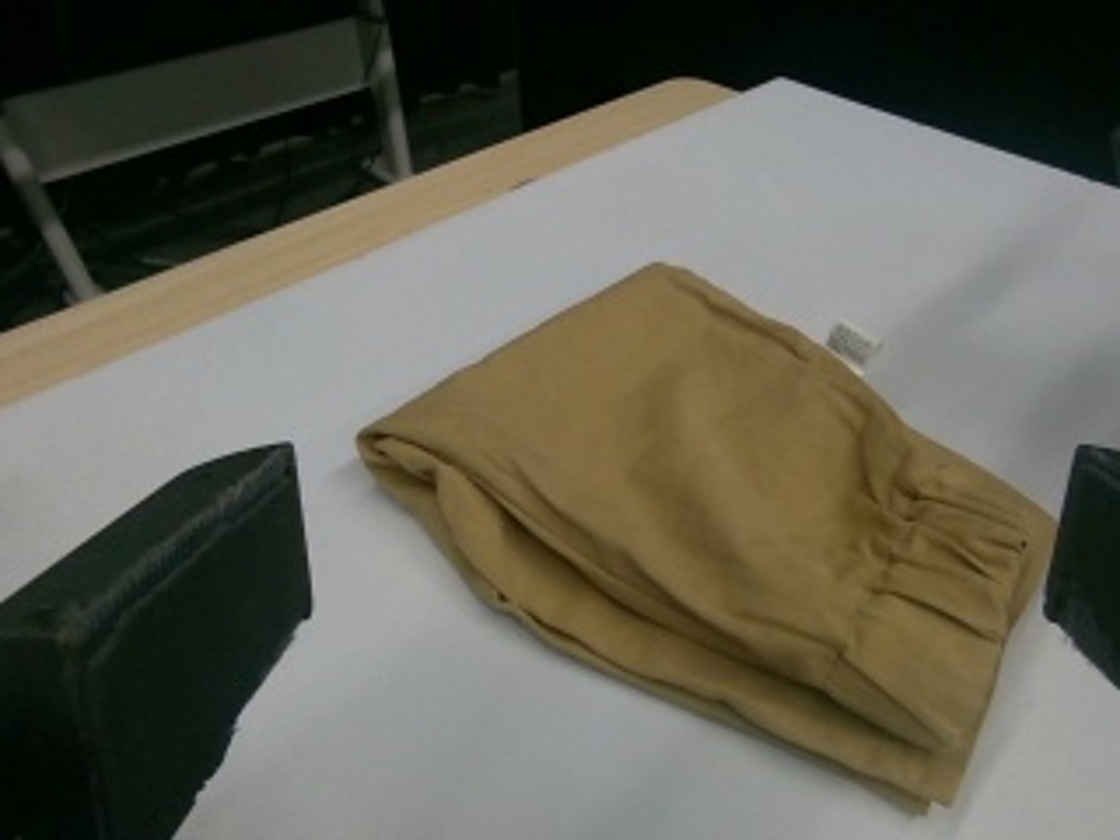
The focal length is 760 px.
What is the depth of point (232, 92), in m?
1.514
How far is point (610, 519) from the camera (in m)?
0.257
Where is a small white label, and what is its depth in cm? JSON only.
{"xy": [852, 337], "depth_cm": 31.6}
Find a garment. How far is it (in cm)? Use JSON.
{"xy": [691, 509], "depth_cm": 25.9}
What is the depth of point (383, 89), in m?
1.698
